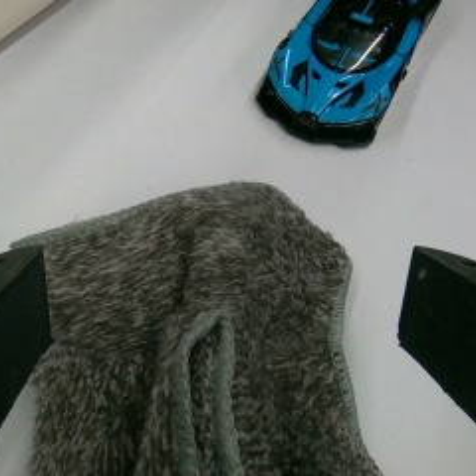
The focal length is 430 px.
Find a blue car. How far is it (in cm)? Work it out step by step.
Position in the image: (340, 62)
Edges: (290, 32), (398, 82)
Apparent size = sqrt((398 - 290)**2 + (82 - 32)**2) = 119 px
Real size ~ 6.5 cm
Distance from the camera = focal length * real size / apparent size = 430 * 6.5 / 119 = 23.5 cm
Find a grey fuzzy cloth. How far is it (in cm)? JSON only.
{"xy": [229, 383], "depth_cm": 10.2}
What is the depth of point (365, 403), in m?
0.165
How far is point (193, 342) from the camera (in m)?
0.105
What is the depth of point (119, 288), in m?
0.156
